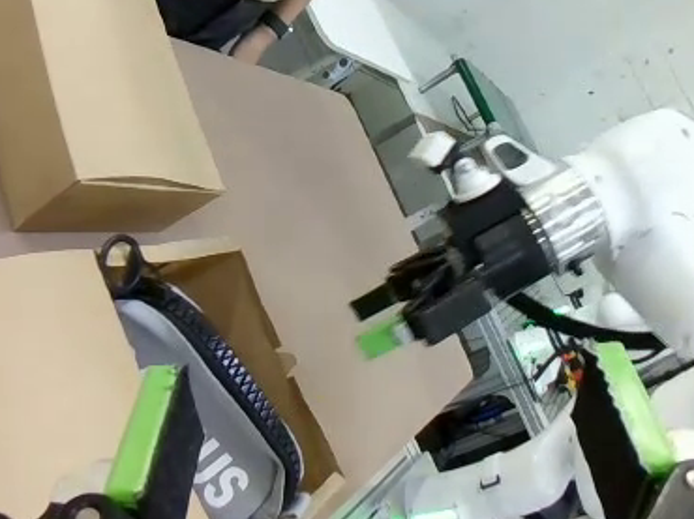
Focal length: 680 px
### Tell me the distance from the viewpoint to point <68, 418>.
373 millimetres

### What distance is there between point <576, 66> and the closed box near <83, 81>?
3282 millimetres

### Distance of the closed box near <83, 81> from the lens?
492 millimetres

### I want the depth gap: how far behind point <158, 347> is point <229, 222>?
294 millimetres

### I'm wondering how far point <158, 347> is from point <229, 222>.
313 millimetres

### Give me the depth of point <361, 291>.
992 millimetres

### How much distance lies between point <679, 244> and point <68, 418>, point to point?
475 millimetres

